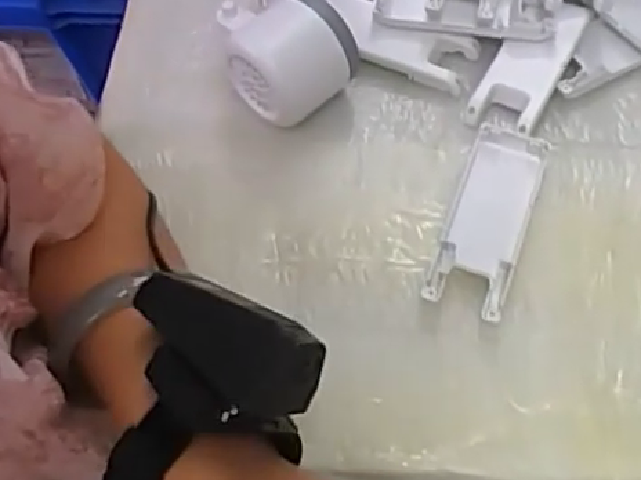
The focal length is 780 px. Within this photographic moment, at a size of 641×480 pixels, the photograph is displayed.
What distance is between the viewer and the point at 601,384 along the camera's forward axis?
362 millimetres

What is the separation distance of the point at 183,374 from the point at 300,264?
130 mm

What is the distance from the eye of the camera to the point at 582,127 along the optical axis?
0.415m

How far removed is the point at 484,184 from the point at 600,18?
134mm

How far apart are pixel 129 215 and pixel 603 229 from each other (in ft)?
0.759

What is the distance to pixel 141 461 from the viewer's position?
0.923 ft

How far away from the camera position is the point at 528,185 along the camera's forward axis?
0.397m

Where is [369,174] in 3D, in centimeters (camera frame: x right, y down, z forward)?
(2.6, -3.5, 40.9)

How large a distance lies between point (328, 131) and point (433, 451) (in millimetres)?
174

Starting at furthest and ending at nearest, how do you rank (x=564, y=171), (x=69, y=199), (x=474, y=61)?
1. (x=474, y=61)
2. (x=564, y=171)
3. (x=69, y=199)

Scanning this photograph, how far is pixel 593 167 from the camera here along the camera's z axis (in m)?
0.403

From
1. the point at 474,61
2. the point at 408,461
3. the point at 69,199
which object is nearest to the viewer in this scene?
the point at 69,199

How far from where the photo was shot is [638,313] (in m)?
0.373

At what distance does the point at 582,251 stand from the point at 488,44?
0.445 feet

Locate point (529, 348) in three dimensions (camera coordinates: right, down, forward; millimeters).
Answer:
(99, 50, 368)

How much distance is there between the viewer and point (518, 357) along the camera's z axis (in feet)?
1.203

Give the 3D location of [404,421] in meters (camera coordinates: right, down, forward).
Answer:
(0.038, 0.081, 0.361)

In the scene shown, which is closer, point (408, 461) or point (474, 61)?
point (408, 461)

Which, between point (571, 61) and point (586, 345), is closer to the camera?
point (586, 345)

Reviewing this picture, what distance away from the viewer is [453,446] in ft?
1.168

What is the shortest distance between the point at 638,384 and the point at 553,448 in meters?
0.052

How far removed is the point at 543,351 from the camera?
0.367m

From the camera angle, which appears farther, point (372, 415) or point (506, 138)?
point (506, 138)
